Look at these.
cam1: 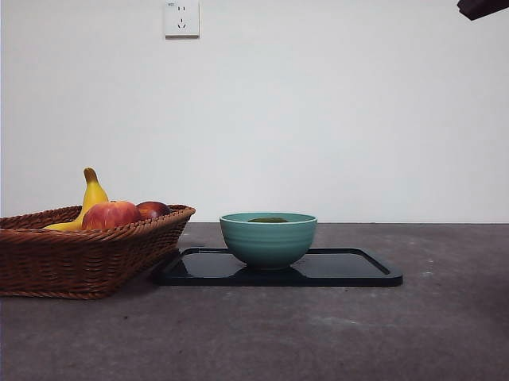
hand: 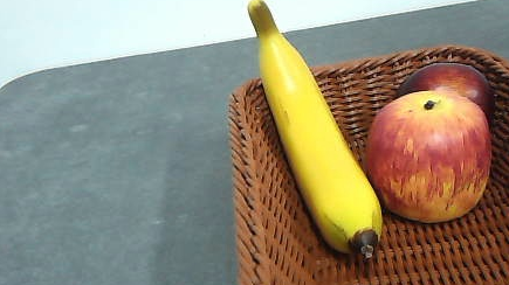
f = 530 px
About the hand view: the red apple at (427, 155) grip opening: 7 cm
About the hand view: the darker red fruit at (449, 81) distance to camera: 33 cm
